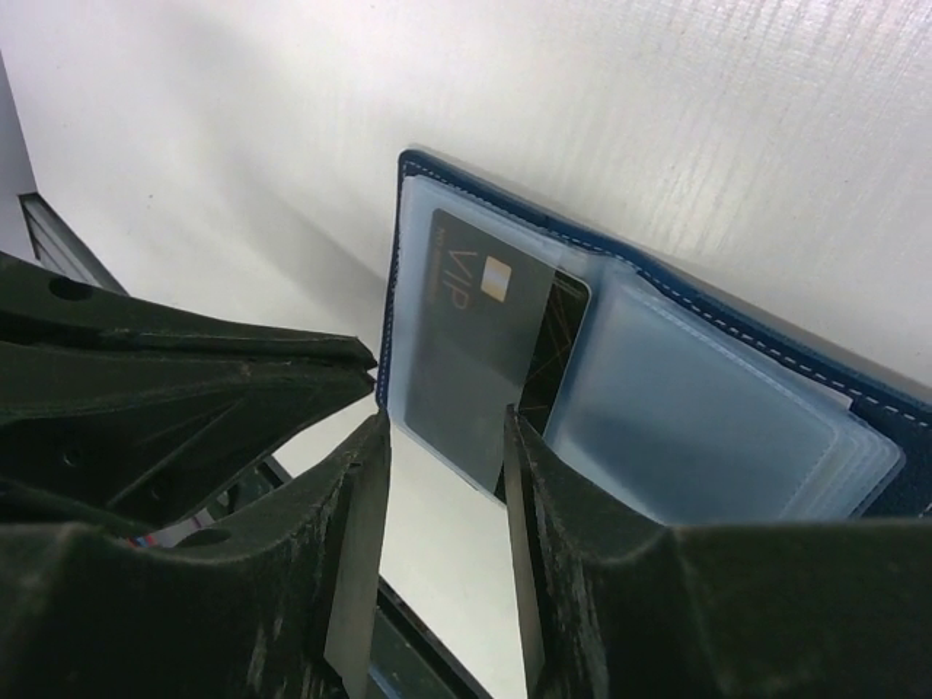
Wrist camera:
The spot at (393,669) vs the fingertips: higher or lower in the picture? lower
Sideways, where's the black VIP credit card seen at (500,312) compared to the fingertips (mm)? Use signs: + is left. -15
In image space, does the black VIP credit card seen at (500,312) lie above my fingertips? yes
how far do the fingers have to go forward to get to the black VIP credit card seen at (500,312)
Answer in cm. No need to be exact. 3
